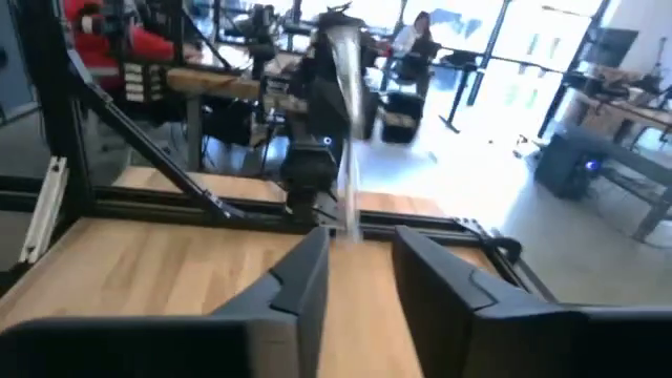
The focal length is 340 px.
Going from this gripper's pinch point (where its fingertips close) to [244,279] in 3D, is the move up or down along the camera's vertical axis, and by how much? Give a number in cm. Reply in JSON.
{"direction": "down", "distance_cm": 11.8}

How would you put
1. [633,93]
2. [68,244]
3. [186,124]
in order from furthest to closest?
[633,93]
[186,124]
[68,244]

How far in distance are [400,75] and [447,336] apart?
4281 millimetres

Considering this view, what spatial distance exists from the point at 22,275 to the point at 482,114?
4.761 meters

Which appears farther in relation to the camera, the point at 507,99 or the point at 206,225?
the point at 507,99

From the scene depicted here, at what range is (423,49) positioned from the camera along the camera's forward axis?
3.905 metres

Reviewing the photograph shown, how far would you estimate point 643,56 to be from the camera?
3.246 metres

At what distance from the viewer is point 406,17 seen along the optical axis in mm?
4099

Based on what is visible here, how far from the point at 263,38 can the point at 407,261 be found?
159.7cm

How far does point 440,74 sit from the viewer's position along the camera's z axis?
4.265 metres

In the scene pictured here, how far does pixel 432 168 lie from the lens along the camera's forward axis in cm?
300.0

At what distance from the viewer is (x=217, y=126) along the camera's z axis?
5.985 ft

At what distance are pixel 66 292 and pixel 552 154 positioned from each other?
11.670 ft

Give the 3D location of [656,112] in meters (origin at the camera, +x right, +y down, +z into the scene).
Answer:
(2.640, -0.589, 2.768)

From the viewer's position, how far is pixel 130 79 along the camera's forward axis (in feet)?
4.838

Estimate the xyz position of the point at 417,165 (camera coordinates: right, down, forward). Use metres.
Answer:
(0.733, -0.174, 3.016)

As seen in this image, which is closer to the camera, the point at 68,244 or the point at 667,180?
the point at 68,244

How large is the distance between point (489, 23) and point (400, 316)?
14.715 ft

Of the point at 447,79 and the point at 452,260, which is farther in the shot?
the point at 447,79

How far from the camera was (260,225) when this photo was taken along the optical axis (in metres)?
0.590

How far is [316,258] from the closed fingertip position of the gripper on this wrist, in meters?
0.032

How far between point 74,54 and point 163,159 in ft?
0.566

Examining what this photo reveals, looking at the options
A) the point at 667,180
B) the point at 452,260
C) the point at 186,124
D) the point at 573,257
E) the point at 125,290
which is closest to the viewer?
the point at 452,260

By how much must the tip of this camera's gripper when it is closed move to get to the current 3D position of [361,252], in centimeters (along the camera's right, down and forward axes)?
(3.7, 9.8, 48.1)

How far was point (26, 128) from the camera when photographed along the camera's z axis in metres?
2.431

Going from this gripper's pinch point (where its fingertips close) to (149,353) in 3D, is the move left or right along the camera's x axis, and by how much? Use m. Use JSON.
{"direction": "left", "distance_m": 0.029}

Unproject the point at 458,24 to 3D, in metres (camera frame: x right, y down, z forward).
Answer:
(1.489, -1.923, 4.072)
